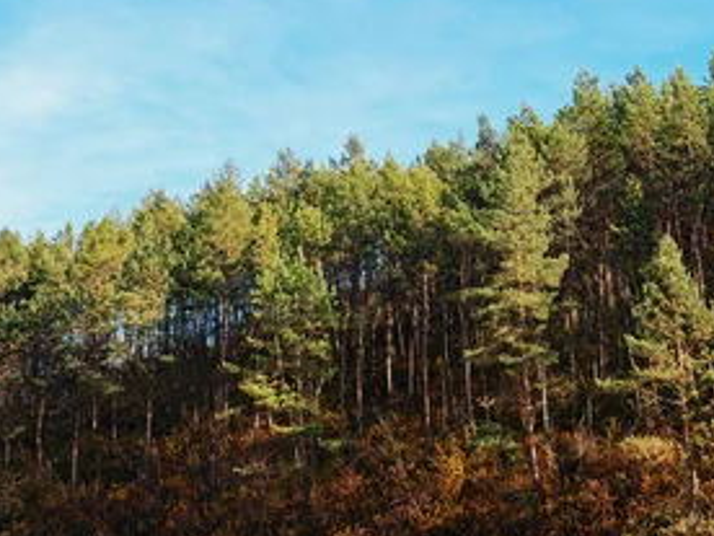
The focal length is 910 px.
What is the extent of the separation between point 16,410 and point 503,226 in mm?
37787

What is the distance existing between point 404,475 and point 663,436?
35.5 ft

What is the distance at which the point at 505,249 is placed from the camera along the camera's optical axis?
35.9 m

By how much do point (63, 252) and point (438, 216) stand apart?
2836cm

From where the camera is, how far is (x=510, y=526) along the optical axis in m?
32.4

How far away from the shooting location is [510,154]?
1542 inches

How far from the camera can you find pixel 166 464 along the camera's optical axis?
48902 millimetres

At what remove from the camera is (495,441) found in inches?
1471

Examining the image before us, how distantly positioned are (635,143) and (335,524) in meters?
23.6

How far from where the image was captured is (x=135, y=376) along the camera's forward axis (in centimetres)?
5884

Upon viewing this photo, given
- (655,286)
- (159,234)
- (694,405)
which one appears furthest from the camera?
(159,234)

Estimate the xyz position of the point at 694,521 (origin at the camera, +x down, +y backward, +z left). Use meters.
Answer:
(8.07, -28.74, -10.77)

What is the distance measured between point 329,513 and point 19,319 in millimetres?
24755

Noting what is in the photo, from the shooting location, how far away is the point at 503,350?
42.9 metres

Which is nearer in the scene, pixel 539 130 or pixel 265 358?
pixel 265 358

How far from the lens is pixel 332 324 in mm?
42052

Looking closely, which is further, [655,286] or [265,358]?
[265,358]

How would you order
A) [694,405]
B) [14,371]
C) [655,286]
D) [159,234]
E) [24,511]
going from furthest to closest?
[159,234], [14,371], [24,511], [694,405], [655,286]

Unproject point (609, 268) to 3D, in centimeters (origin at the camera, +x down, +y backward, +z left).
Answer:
(2, -4772, -1351)

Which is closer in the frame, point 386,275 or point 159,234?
point 386,275

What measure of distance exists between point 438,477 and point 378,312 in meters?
19.1

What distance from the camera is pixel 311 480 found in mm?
40666

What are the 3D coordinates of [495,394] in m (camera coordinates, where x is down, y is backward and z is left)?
(6.17, -44.80, -6.84)
